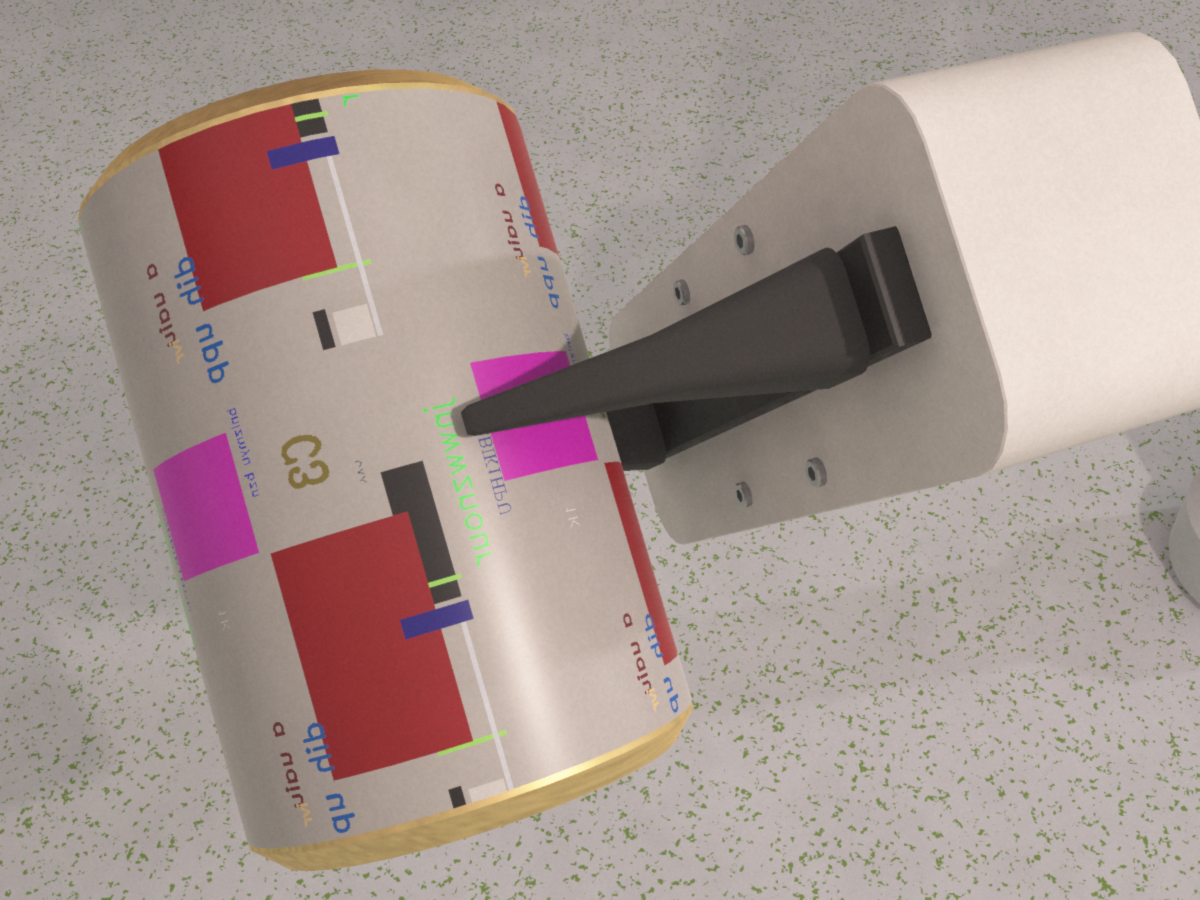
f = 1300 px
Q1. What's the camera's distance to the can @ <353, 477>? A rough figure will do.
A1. From the lens, the can @ <353, 477> is about 178 mm away.

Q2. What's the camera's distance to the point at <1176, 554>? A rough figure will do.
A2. From the lens, the point at <1176, 554> is about 517 mm away.

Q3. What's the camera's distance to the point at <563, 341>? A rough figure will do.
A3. From the lens, the point at <563, 341> is about 200 mm away.

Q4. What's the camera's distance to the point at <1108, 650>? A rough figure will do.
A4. From the lens, the point at <1108, 650> is about 501 mm away.

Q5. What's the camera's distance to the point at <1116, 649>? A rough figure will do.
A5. From the lens, the point at <1116, 649> is about 501 mm away.

